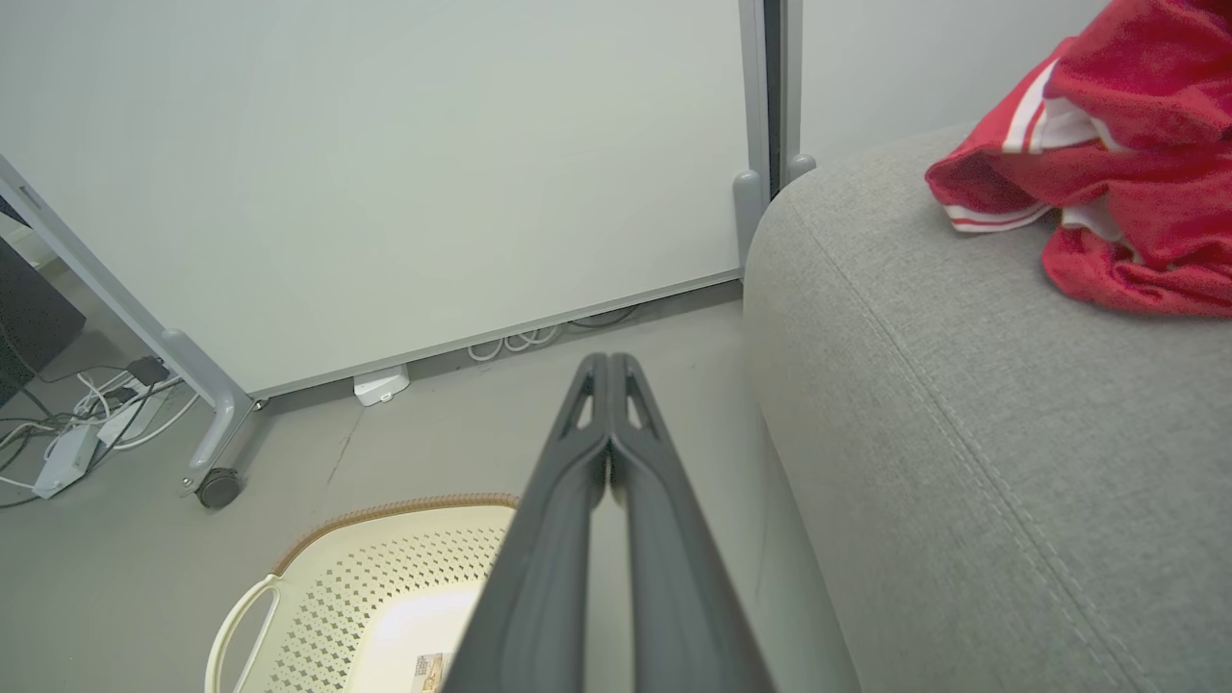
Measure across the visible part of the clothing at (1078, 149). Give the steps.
Real span ~ 12.0 cm
Edge pixels: (1078, 35), (1078, 299)
Span in pixels = 299 - 35 = 264 px
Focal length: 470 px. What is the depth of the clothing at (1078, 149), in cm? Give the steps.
Distance = focal length * real span / span in pixels = 470 * 12.0 / 264 = 21.4 cm
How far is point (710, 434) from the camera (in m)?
0.642
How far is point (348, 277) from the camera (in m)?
0.715
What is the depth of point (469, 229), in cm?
68.6
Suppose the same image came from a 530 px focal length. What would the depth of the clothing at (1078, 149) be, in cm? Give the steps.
Distance = focal length * real span / span in pixels = 530 * 12.0 / 264 = 24.1 cm
